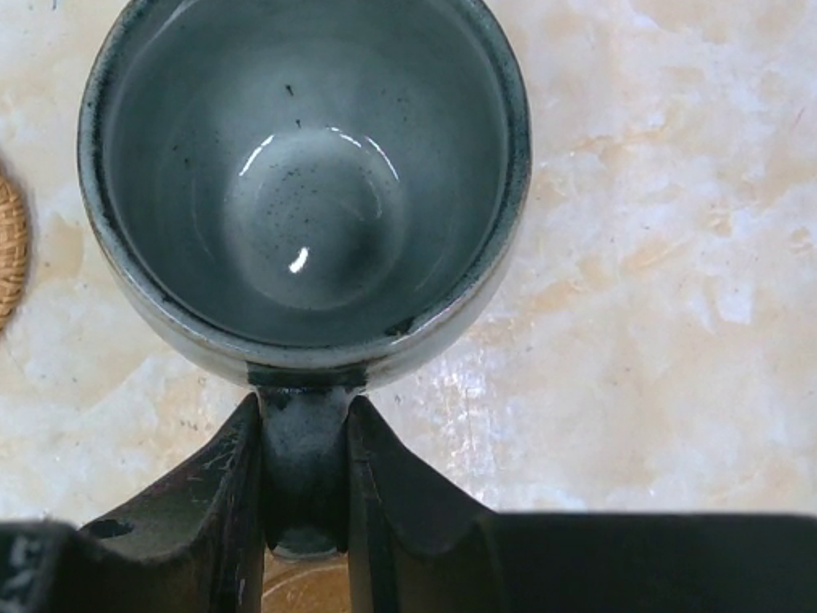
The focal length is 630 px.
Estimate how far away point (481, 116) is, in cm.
12.3
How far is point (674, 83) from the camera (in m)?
0.208
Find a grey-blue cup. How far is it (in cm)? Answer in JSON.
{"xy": [303, 150], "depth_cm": 14.2}
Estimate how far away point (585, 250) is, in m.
0.207
